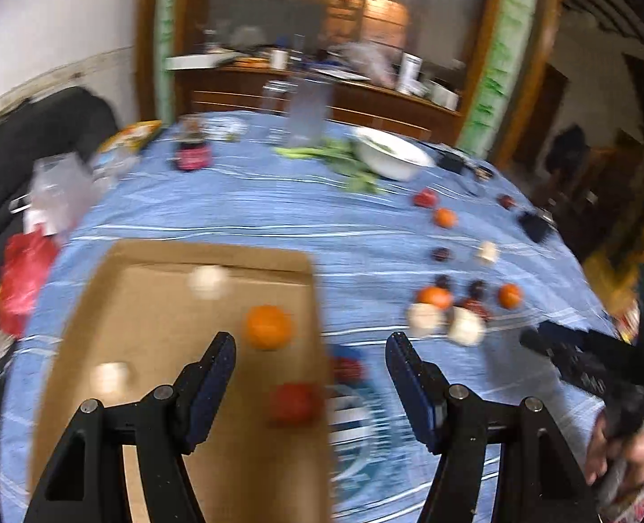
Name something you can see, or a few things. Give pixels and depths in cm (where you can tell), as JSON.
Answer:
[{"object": "black sofa", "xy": [7, 154]}, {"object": "wooden sideboard", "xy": [365, 102], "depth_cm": 87.6}, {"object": "shallow cardboard box", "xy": [155, 329], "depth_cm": 20.1}, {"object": "blue tablecloth", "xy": [245, 204], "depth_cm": 33.7}, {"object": "dark jar", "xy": [194, 148], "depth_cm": 36.4}, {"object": "white bowl", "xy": [396, 152]}]

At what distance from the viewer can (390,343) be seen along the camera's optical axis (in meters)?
0.11

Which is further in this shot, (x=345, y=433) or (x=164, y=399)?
(x=345, y=433)

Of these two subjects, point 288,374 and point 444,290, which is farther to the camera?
point 444,290

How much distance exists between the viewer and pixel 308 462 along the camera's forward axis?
15.6cm

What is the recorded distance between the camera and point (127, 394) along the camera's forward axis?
0.505 feet

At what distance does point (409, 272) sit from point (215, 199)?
255 mm

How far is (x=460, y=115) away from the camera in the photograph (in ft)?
2.83

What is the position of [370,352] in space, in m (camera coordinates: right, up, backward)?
(0.043, -0.080, -0.231)

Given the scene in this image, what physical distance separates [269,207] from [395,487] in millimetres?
330

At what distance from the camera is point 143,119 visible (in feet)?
3.52

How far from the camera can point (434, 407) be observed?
68mm

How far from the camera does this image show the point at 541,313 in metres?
0.30

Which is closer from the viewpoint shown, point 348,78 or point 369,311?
point 369,311

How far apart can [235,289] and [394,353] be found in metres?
0.18

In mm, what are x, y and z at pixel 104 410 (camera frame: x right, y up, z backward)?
(-68, -47, -57)

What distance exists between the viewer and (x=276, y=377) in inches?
7.78

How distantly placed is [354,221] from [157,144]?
0.41 metres
